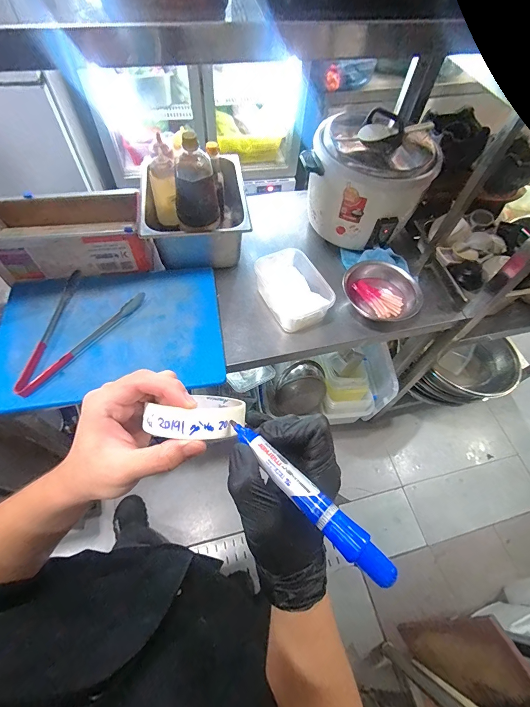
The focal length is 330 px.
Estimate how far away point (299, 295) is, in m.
0.804
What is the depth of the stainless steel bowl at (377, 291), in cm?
84.0
